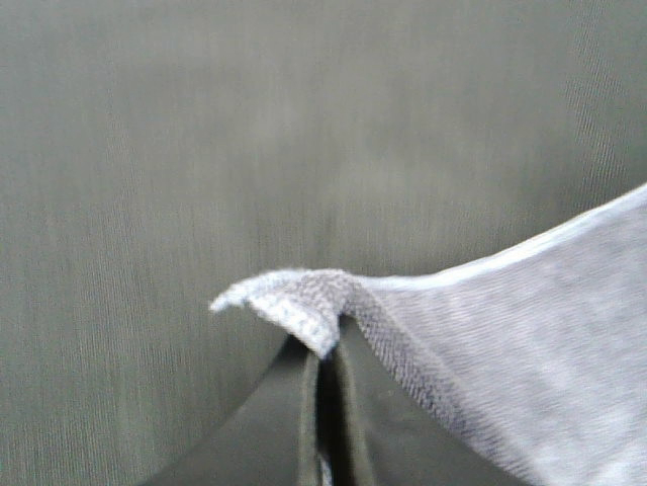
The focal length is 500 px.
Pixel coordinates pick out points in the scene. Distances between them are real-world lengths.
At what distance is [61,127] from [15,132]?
0.026m

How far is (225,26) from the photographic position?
1.019 ft

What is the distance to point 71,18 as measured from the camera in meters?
0.314

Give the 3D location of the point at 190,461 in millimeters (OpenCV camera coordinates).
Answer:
(-16, 30, 63)

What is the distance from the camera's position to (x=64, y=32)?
31.2 cm

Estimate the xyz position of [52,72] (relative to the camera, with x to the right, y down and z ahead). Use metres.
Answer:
(-0.163, -0.090, 0.305)

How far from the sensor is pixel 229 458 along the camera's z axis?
64 millimetres

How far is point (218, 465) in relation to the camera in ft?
0.206

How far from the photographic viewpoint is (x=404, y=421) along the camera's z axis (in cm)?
7.5

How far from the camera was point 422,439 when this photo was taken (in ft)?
0.227

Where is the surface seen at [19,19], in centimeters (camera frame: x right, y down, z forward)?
(-18.8, -12.5, 31.4)

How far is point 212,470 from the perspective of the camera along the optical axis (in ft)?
0.202

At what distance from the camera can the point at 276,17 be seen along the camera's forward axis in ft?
1.021
